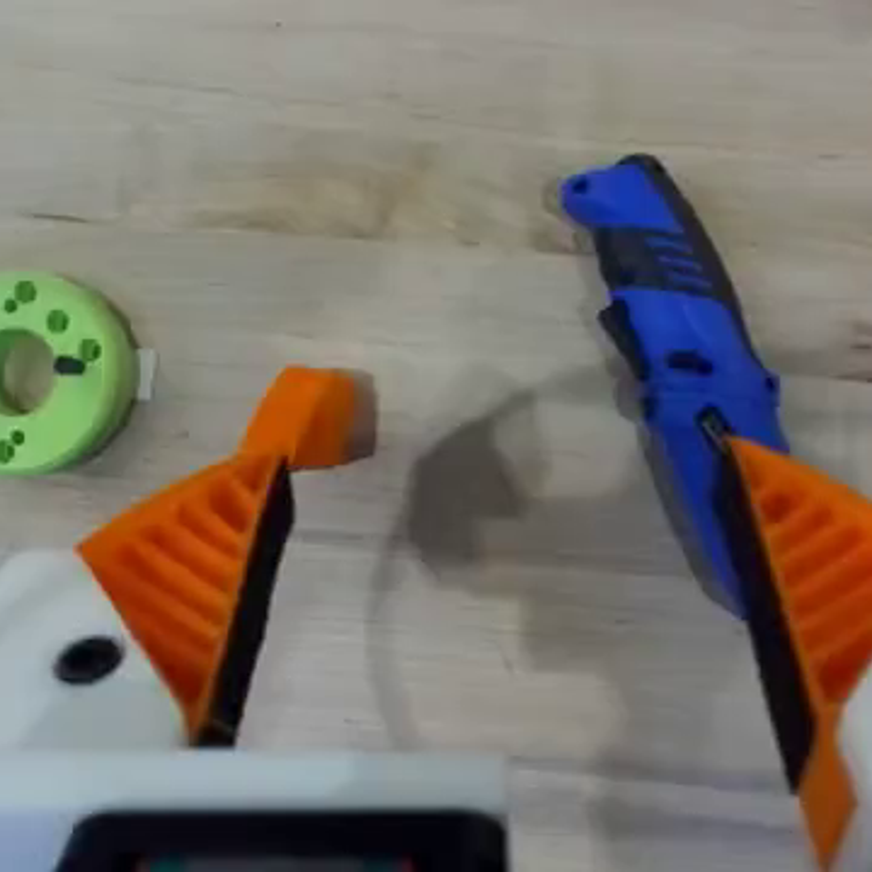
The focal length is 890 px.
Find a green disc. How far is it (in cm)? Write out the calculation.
Location: (13, 311)
Endpoints: (27, 272), (27, 473)
Span in the image = 473 - 272 = 201 px
Physical span: about 8.7 cm
Distance = focal length * physical span / span in the image = 890 * 8.7 / 201 = 38.5 cm
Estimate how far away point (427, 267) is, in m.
0.39
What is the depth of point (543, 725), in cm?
38.7
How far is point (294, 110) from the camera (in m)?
0.40
